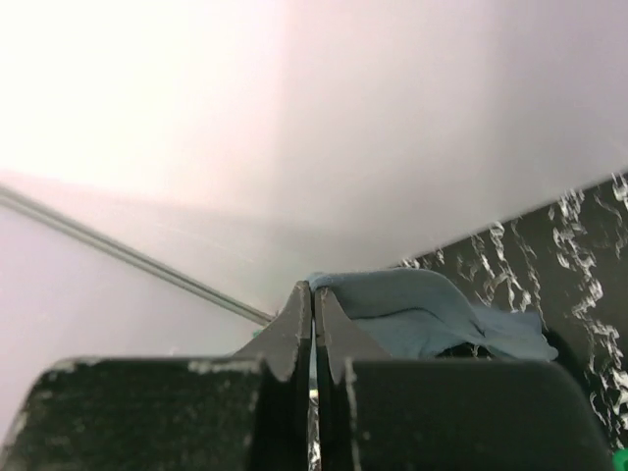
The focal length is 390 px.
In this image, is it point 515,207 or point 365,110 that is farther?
point 515,207

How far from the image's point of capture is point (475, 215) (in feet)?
2.621

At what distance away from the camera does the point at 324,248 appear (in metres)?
0.931

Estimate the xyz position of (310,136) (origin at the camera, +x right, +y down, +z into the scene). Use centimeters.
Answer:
(-1.3, -17.8, 66.5)

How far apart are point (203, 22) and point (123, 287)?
70.7 cm

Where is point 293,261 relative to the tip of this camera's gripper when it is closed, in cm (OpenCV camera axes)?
(-6.0, 3.6, 83.6)

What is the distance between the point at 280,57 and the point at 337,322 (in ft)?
1.766

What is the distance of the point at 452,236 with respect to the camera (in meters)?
0.863

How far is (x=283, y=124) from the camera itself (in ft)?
2.126

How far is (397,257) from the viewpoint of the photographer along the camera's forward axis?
0.943m

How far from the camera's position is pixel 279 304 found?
119.5 cm

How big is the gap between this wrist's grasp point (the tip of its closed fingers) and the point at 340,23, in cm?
47.7

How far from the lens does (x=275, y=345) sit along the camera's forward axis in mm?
86

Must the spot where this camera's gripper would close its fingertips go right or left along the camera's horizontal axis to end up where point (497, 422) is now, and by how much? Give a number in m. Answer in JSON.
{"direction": "right", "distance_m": 0.016}

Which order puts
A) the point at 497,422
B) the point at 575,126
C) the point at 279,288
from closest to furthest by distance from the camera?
the point at 497,422 < the point at 575,126 < the point at 279,288

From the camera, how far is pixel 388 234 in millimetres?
871

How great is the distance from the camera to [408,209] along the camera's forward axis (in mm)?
798

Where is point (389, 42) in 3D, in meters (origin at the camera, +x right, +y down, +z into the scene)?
(0.098, -0.272, 0.528)

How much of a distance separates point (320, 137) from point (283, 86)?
11.1 centimetres

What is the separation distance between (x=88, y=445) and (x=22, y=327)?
99.0 cm

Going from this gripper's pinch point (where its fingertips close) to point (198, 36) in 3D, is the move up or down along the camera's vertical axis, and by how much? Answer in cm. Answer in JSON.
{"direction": "up", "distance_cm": 30.6}

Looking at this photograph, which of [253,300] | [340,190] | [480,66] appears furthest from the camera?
[253,300]

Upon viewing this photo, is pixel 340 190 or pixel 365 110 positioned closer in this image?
pixel 365 110

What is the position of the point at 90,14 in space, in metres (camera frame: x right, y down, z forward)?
(-0.313, -0.311, 0.524)

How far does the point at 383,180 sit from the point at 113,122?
1.632ft

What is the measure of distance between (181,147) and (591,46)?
25.81 inches

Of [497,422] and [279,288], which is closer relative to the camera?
[497,422]
